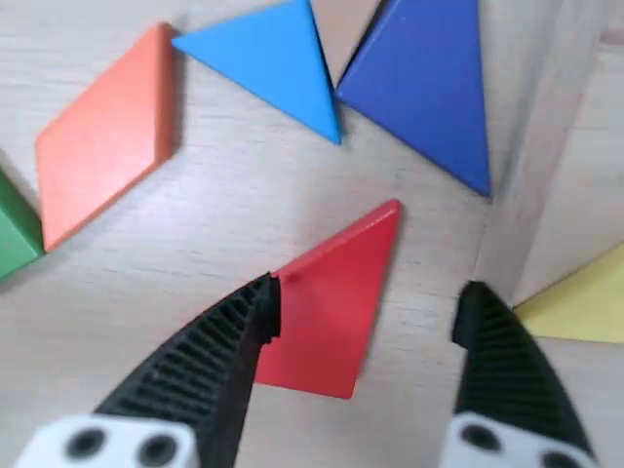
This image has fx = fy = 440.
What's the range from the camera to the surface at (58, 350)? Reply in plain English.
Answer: From where the picture was taken, the surface at (58, 350) is about 0.163 meters away.
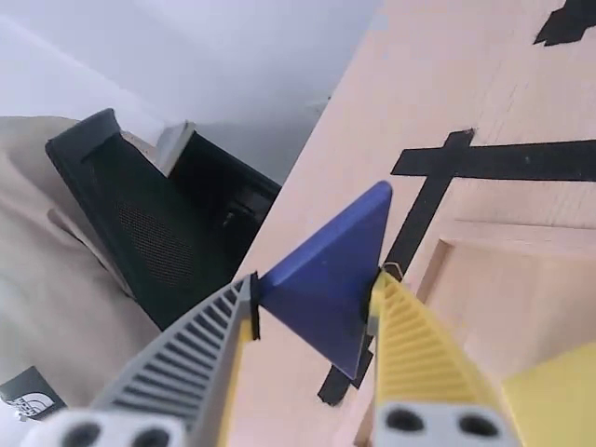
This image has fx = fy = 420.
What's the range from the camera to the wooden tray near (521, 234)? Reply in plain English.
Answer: From where the picture was taken, the wooden tray near (521, 234) is about 0.173 meters away.
